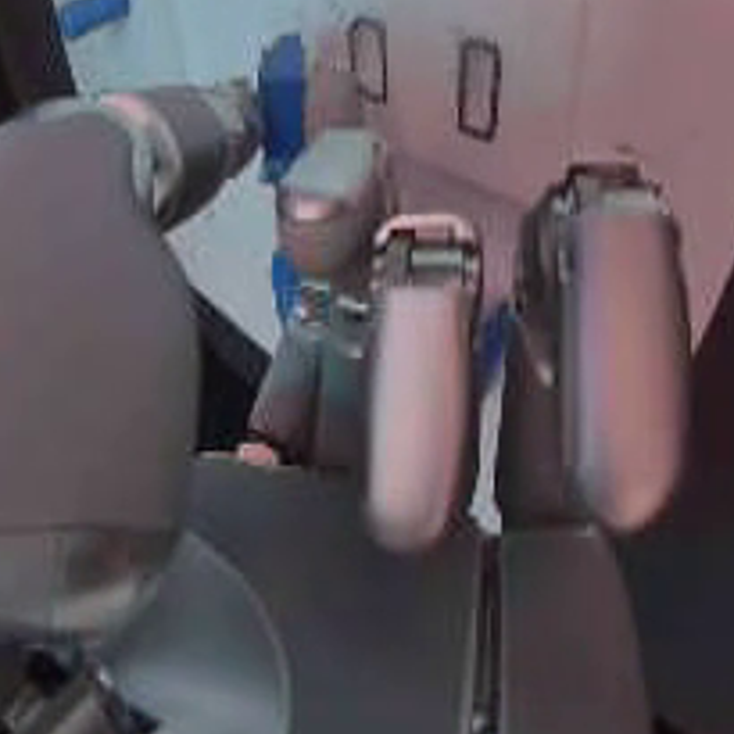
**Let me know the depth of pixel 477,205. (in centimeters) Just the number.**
15.3

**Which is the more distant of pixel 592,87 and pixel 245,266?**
pixel 245,266

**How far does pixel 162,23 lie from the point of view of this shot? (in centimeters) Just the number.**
18.8

